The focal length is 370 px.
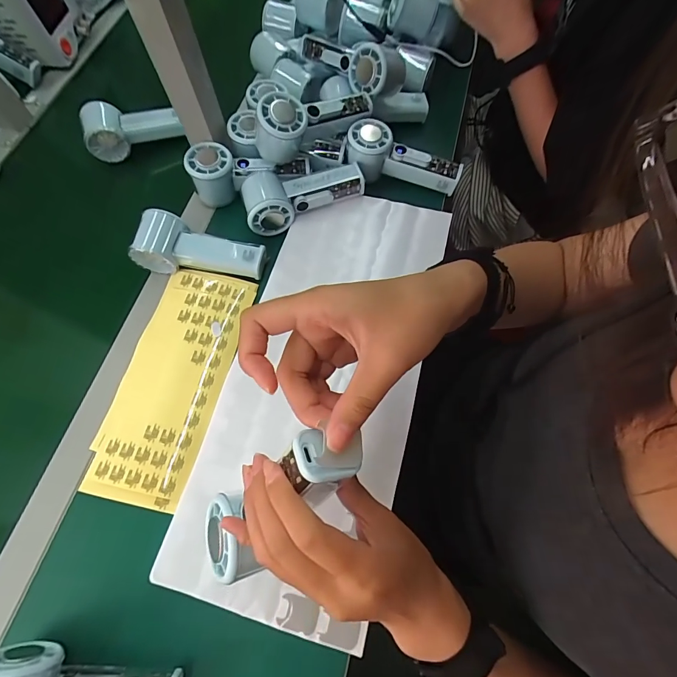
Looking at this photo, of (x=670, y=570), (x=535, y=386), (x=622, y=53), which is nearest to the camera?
(x=670, y=570)

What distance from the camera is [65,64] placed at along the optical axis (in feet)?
1.946

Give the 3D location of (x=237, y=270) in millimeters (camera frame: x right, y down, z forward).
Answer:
(-123, -83, 446)

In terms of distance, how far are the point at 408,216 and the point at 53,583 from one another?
1.813 ft

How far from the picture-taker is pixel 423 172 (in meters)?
0.486

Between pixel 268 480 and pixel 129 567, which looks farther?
pixel 129 567

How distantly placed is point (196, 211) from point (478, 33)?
0.468 meters

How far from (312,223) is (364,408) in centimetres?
33.4

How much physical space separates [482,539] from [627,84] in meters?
0.605

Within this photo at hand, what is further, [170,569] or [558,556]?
[170,569]

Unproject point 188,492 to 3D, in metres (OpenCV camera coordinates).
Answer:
(-0.147, 0.151, 0.361)

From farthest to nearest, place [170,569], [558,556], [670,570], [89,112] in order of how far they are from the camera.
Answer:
[89,112] > [170,569] > [558,556] > [670,570]

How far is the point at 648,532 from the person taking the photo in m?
0.195

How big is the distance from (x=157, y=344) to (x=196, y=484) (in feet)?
0.522

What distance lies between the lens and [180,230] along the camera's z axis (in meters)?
0.442

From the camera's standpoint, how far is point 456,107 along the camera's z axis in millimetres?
711

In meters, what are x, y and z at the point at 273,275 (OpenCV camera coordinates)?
(-0.077, -0.075, 0.439)

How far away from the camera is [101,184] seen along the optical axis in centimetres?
75.6

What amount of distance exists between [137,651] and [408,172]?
23.18 inches

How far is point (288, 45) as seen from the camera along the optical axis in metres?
0.564

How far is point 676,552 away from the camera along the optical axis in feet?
0.600

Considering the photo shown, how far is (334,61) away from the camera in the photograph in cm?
50.5

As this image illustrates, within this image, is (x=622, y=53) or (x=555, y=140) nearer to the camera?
(x=622, y=53)
